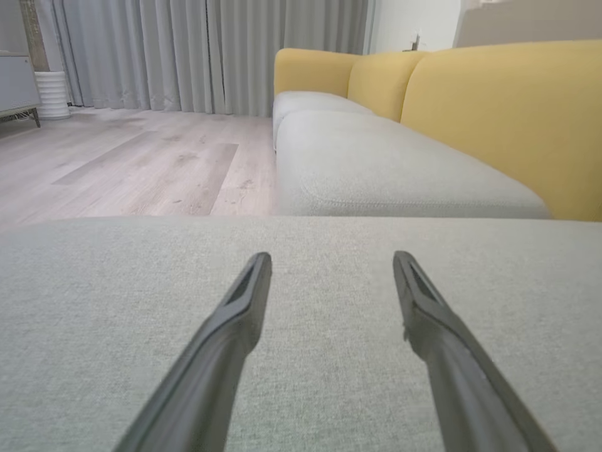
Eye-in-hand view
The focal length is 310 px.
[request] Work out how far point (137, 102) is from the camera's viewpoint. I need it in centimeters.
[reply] 332.9
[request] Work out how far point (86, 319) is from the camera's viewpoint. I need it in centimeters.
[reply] 21.0
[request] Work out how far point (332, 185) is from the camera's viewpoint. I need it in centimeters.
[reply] 57.1
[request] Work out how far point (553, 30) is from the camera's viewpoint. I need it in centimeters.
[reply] 96.1
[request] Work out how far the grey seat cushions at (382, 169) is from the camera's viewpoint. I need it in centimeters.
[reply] 62.0
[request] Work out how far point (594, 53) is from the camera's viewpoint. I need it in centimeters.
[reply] 57.3
